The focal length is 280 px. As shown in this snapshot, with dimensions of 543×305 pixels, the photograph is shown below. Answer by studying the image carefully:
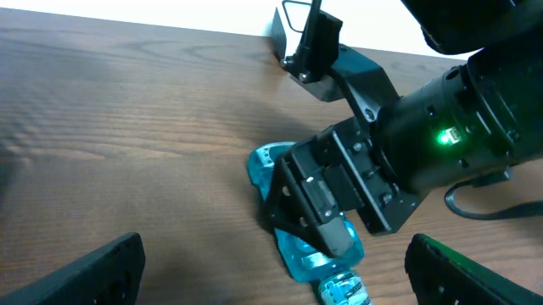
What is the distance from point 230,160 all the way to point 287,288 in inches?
5.74

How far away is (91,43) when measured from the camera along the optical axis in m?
0.421

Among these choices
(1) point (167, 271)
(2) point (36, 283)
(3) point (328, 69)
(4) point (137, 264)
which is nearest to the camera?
(2) point (36, 283)

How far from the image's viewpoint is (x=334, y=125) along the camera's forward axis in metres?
0.152

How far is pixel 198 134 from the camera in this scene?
0.327 meters

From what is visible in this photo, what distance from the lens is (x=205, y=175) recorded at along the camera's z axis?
284 millimetres

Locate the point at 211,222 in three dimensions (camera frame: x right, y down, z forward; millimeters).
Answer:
(-56, 63, 248)

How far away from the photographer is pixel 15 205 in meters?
0.221

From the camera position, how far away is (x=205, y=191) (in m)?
0.271

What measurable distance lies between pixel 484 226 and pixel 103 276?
15.08 inches

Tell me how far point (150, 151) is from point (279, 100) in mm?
204

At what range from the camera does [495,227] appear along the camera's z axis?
0.319m

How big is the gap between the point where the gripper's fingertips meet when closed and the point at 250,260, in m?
0.148

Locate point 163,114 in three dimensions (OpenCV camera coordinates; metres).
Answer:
(-0.136, -0.047, 0.339)

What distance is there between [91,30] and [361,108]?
1.597 ft

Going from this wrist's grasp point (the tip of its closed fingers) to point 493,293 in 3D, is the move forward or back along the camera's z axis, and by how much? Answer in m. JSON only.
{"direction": "back", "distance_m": 0.036}

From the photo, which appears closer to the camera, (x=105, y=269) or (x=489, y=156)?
(x=105, y=269)

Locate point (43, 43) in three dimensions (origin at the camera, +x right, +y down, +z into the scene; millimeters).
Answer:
(-332, -159, 394)

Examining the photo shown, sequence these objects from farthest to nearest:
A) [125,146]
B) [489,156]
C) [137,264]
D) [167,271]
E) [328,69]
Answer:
[125,146] > [167,271] > [328,69] > [489,156] > [137,264]

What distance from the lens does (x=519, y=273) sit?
10.99 inches

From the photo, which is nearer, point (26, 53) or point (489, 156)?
point (489, 156)

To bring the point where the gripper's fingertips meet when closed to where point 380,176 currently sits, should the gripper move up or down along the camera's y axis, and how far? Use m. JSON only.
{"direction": "up", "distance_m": 0.020}

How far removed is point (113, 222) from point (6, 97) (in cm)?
21.5

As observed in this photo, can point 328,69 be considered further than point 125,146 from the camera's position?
No

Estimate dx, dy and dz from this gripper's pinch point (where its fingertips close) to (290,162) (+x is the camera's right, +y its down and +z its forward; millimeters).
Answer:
(11, -29, 61)

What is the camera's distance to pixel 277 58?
0.520 m

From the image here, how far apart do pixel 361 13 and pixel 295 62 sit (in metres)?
0.522
